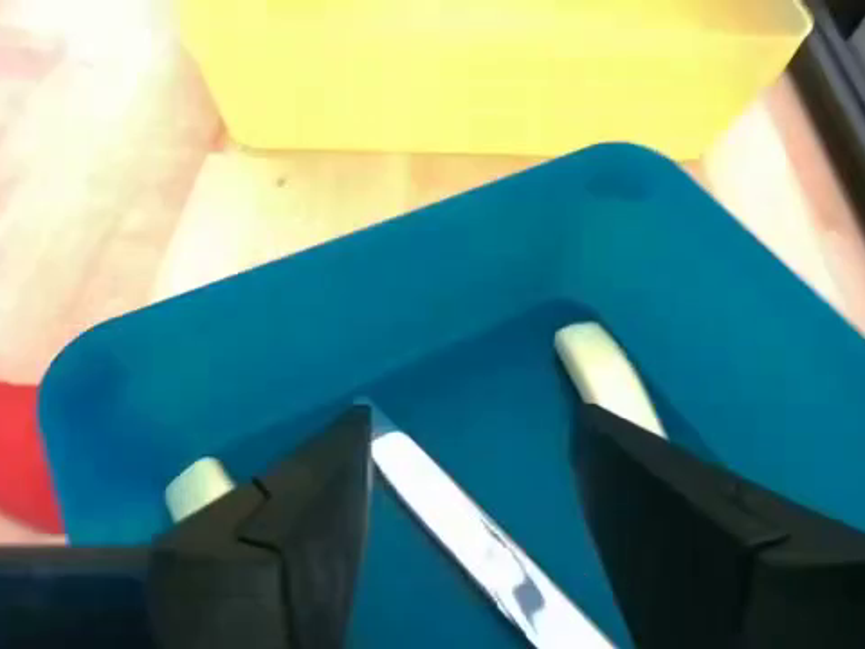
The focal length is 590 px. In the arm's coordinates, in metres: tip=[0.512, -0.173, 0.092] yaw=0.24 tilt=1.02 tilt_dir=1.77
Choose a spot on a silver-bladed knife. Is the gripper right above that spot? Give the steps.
Silver-bladed knife: pixel (456, 525)
Spot straight below the gripper: (431, 564)
Gap right in the picture ≈ 0.007 m
Gap up in the picture ≈ 0.010 m
Picture right, in the arm's axes = (cos(yaw), sin(yaw)) = (cos(0.24), sin(0.24)) = (0.971, 0.238)
Picture up, in the arm's axes = (-sin(yaw), cos(yaw)) = (-0.238, 0.971)
Move = gap right · picture right + gap up · picture up = 0.007 · (0.971, 0.238) + 0.010 · (-0.238, 0.971) = (0.004, 0.011) m
Goal = tip + move = (0.512, -0.173) + (0.004, 0.011) = (0.516, -0.162) m
Length of the move = √(0.004² + 0.011²) = 0.012 m
Lined up (within 0.02 m)? 0.012 < 0.02, so yes
